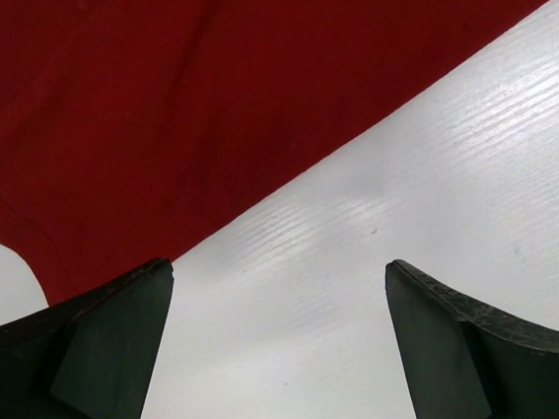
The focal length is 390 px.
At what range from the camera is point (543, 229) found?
0.202 metres

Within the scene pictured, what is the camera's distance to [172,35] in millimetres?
184

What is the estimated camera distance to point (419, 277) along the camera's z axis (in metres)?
0.116

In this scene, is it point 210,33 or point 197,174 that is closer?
point 210,33

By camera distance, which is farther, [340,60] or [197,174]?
[197,174]

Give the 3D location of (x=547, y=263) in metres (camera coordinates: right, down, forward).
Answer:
(0.151, 0.031, 0.210)

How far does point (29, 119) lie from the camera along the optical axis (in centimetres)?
20.4

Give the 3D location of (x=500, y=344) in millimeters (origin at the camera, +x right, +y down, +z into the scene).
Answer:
(39, 24, 66)

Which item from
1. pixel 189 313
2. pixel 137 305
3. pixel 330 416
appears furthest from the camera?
pixel 330 416

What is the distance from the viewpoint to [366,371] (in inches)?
9.73

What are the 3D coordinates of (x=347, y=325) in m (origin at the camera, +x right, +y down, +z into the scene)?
(0.042, 0.072, 0.235)

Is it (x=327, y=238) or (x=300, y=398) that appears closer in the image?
(x=327, y=238)

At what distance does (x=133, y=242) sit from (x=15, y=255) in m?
0.078

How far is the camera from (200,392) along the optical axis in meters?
0.266

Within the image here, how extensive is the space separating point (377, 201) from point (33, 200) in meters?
0.192

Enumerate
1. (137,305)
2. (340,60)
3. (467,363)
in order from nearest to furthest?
1. (467,363)
2. (137,305)
3. (340,60)

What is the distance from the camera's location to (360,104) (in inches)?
7.35

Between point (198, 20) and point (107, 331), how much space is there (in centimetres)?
14.4

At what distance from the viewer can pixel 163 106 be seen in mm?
196

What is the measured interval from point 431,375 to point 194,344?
185 millimetres

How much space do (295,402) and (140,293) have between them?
18.6 centimetres

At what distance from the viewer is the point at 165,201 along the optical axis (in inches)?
8.36

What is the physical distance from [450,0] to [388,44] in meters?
0.031
